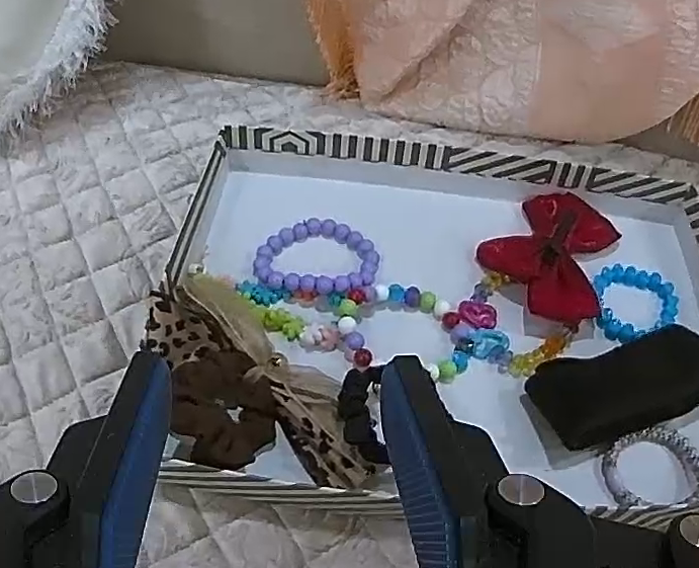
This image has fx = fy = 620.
Comparing how far the red bow located at x=549, y=257 and the brown scrunchie located at x=215, y=409 are from the camera, the nearer is the brown scrunchie.
From where the picture was taken, the black scrunchie located at x=359, y=404 is about 0.273 m away.
Relative to the camera, the black headband located at x=630, y=384 sits at a depth of 0.292 m.
Taking depth into account, the black scrunchie located at x=359, y=404 and the red bow located at x=549, y=257 are 0.155 m apart.
The 3D distance between the black headband located at x=630, y=384 and the spot at x=355, y=169 comes to 0.219 m.
The actual distance between the brown scrunchie located at x=215, y=409 and the spot at x=136, y=108 is close to 0.297 m.
